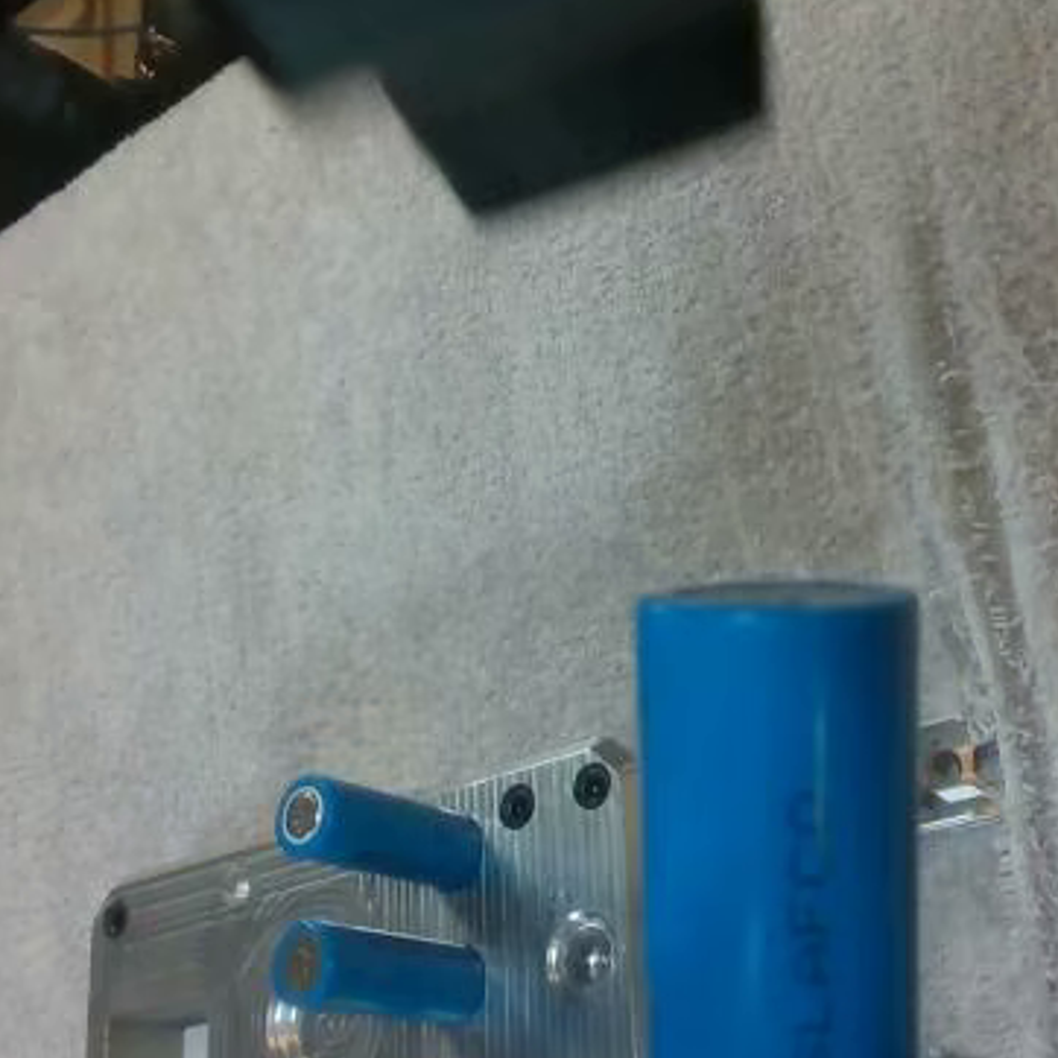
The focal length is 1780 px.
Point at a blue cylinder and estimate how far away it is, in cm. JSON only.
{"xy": [778, 691], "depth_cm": 9.0}
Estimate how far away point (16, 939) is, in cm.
59.8
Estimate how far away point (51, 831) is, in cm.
60.1
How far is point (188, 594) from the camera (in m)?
0.59
